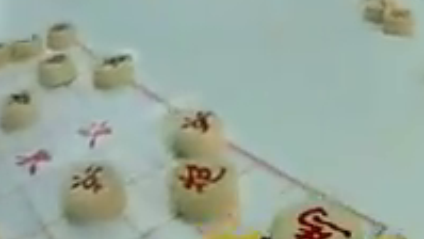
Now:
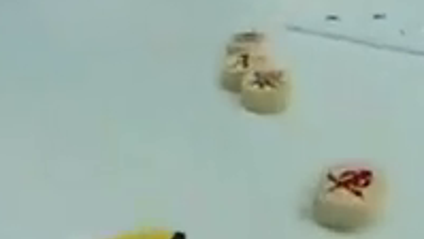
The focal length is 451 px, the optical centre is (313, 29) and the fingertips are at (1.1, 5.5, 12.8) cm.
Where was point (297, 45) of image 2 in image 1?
[413, 15]
